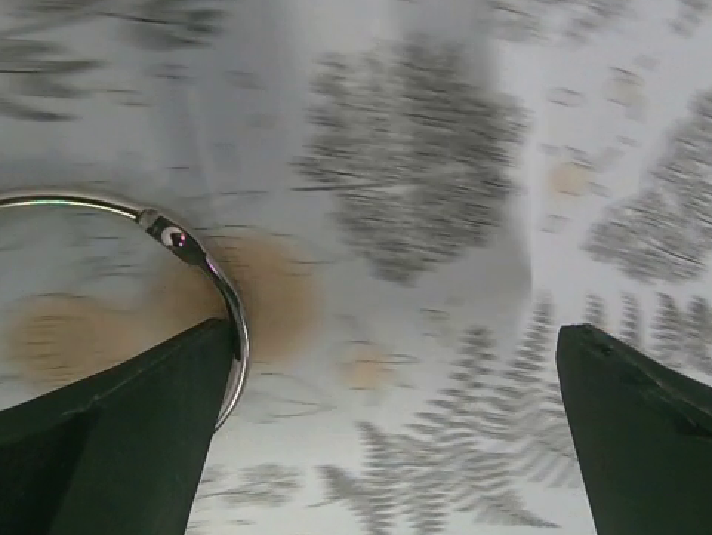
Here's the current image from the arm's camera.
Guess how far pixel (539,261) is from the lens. 16.3 centimetres
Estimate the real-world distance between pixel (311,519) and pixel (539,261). 10.9 centimetres
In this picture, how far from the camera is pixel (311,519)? 18.6 centimetres
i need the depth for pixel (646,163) 15.7 centimetres
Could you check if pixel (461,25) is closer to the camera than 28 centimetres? yes
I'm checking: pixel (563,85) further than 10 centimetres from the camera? yes
